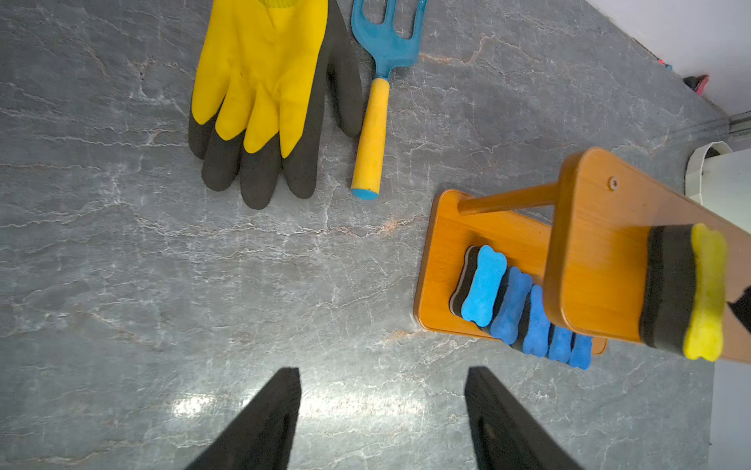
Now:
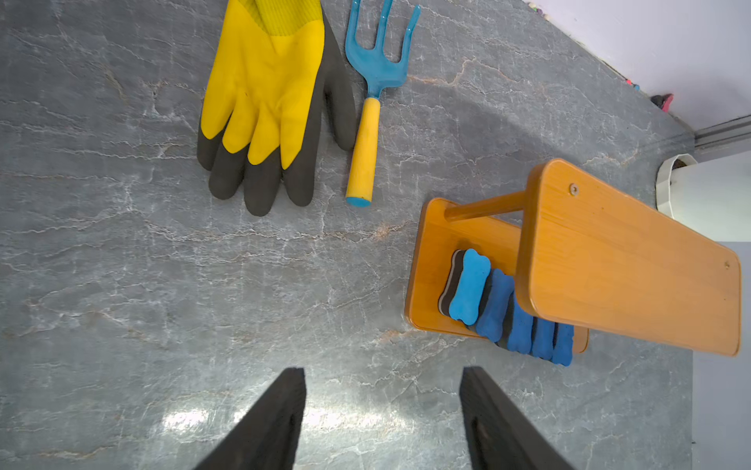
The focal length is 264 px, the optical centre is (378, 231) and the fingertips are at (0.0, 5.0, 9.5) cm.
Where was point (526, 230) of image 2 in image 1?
[557, 229]
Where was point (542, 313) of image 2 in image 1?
[573, 325]
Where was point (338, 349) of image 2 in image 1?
[343, 350]
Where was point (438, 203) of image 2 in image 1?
[451, 195]
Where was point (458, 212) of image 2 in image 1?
[473, 205]
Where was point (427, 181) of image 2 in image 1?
[439, 171]
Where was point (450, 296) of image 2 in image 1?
[463, 296]
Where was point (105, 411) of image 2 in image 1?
[97, 415]
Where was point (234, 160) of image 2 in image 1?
[229, 148]
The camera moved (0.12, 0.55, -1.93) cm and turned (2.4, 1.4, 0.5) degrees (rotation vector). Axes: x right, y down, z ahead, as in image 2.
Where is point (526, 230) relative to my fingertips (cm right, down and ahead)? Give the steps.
In image 1: (557, 229)
Lens distortion: small
Without the rotation = (557, 229) rotated by (-2.4, -1.4, -0.5) degrees = (548, 238)
Parallax in x = 548 − 526 = 22 px
Pixels from centre = 548 − 378 = 170 px
Depth = (focal length × move right − pixels from centre × move ahead) ÷ parallax = (264 × 0.12 − 170 × (-1.93)) ÷ 22 = (31.68 − (-328.1)) ÷ 22 = 359.78 ÷ 22 = 16.4 cm
Right of the camera = (x − centre x) × depth ÷ focal length = (526 − 378) × 16.4 ÷ 264 = 9.2 cm
Down from the camera = (y − centre y) × depth ÷ focal length = (230 − 231) × 16.4 ÷ 264 = -0.1 cm
From the fingertips = (right, down, depth) − fingertips = (9.2, -0.1, 16.4) − (0.0, 5.0, 9.5) = (9.2, -5.1, 6.9) cm
Between the fingers? no
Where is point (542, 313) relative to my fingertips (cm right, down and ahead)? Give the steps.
In image 1: (573, 325)
Lens distortion: small
Without the rotation = (573, 325) rotated by (-2.4, -1.4, -0.5) degrees = (567, 334)
Parallax in x = 567 − 542 = 25 px
Pixels from centre = 567 − 378 = 189 px
Depth = (focal length × move right − pixels from centre × move ahead) ÷ parallax = (264 × 0.12 − 189 × (-1.93)) ÷ 25 = (31.68 − (-364.77)) ÷ 25 = 396.45 ÷ 25 = 15.9 cm
Right of the camera ≈ 9.9 cm
Down from the camera ≈ 4.6 cm
From the fingertips = (right, down, depth) − fingertips = (9.9, 4.6, 15.9) − (0.0, 5.0, 9.5) = (9.9, -0.4, 6.4) cm
Between the fingers? no
